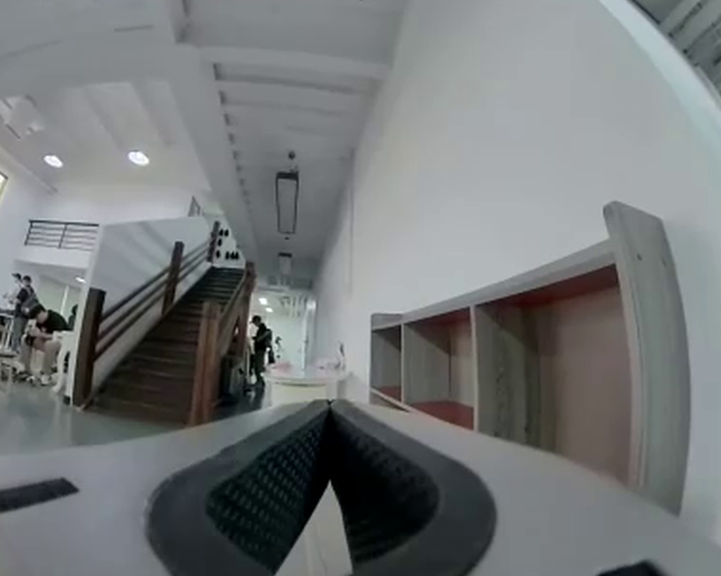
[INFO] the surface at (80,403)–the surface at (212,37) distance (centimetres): 352.8
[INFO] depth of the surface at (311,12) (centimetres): 113.0
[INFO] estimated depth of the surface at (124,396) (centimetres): 250.8
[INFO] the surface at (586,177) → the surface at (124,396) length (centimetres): 390.5
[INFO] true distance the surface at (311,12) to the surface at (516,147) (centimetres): 146.8
